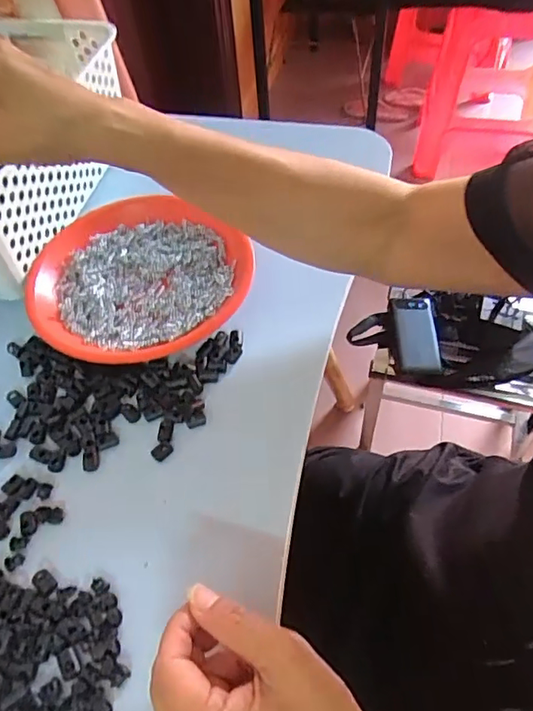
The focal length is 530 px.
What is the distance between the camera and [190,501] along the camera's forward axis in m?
0.36

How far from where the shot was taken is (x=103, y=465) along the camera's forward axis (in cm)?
38.0

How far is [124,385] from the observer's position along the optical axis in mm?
415

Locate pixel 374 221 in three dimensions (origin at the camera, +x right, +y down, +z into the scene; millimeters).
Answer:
(75, -92, 365)

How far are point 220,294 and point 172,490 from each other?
0.17 metres

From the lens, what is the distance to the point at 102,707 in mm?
287

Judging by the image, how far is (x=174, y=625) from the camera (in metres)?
0.27

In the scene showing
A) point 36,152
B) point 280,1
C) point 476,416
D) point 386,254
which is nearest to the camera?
point 36,152

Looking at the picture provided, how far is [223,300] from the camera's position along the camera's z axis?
1.473 ft

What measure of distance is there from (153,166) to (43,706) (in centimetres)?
32.6

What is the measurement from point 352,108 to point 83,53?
135.8 cm

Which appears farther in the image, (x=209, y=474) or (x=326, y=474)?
(x=326, y=474)

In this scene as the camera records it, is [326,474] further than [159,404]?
Yes

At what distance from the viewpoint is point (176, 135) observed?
34.0 centimetres

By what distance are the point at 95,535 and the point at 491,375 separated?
0.67 metres

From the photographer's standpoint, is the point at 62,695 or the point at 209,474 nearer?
the point at 62,695

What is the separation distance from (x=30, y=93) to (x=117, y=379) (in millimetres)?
205

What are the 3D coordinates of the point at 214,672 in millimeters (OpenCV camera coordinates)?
(-27, 166, 276)

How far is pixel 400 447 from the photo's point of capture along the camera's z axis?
1.07 metres

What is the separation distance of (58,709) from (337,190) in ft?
1.17

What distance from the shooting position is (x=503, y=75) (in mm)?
1606

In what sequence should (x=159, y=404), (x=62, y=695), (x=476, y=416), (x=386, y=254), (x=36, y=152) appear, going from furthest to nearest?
1. (x=476, y=416)
2. (x=159, y=404)
3. (x=386, y=254)
4. (x=36, y=152)
5. (x=62, y=695)

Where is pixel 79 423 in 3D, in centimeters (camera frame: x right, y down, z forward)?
(-14.1, 5.1, 39.6)
